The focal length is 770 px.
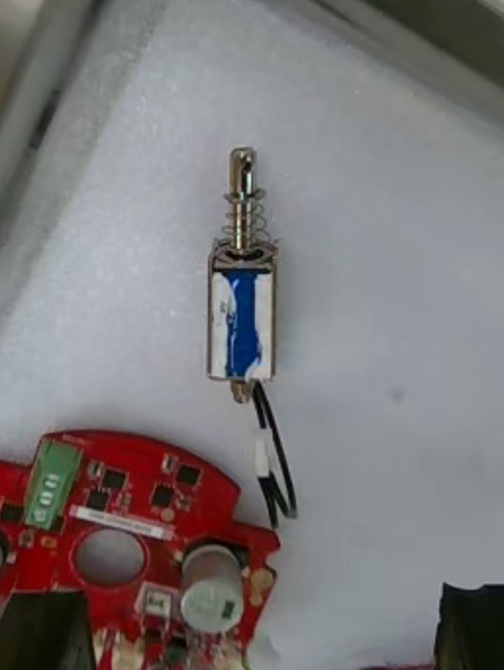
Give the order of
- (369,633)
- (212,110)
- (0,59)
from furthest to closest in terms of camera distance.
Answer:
1. (369,633)
2. (212,110)
3. (0,59)

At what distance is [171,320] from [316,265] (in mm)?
38

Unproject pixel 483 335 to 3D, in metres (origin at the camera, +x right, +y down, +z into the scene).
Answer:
(0.058, 0.000, 0.194)

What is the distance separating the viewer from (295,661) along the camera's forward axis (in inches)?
9.81

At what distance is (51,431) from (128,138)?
81 mm

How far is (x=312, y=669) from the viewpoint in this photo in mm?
251

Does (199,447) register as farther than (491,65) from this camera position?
Yes

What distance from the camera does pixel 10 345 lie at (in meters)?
0.191

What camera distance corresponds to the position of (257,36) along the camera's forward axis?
156 millimetres

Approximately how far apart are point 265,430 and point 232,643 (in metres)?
0.066

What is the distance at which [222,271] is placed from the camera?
0.545ft

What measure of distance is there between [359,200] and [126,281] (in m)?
0.058

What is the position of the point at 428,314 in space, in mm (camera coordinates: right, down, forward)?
(44, -5, 191)

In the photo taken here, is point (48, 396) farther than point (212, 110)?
Yes

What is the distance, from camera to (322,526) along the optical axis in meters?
0.223

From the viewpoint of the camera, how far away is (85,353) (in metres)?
0.192

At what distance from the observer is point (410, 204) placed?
176 millimetres
